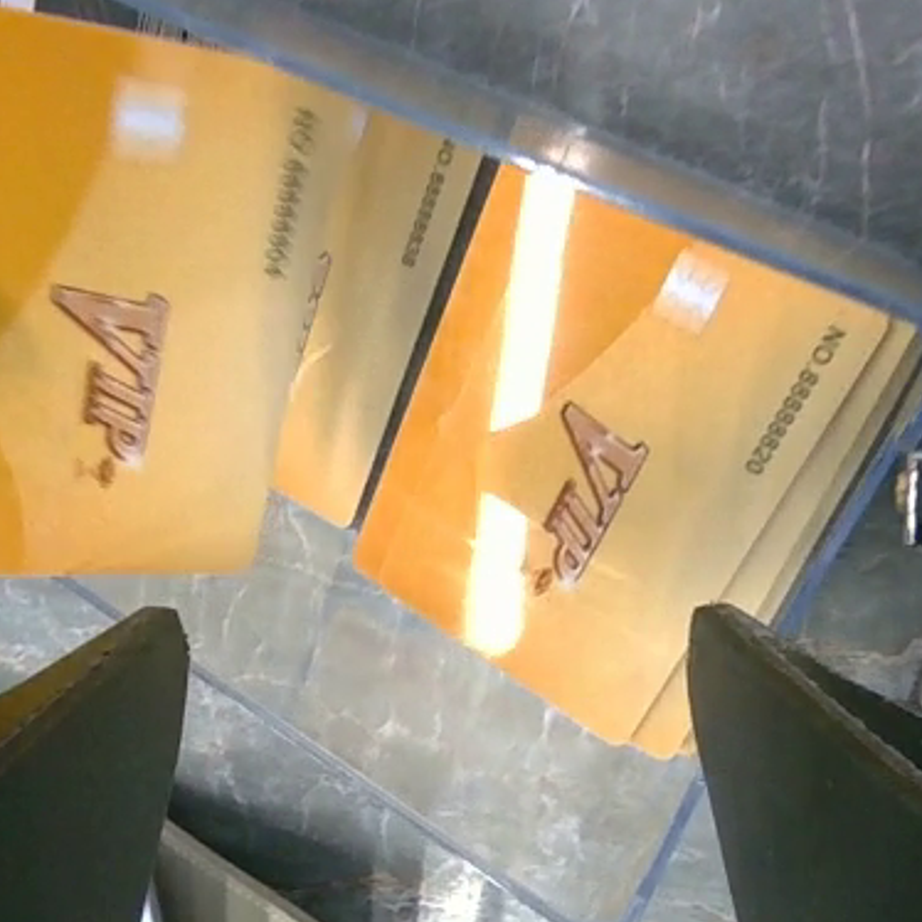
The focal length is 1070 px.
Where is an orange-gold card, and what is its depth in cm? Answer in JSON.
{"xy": [114, 161], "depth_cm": 14.1}
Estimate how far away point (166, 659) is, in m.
0.137
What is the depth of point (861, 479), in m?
0.167
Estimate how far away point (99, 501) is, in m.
0.163
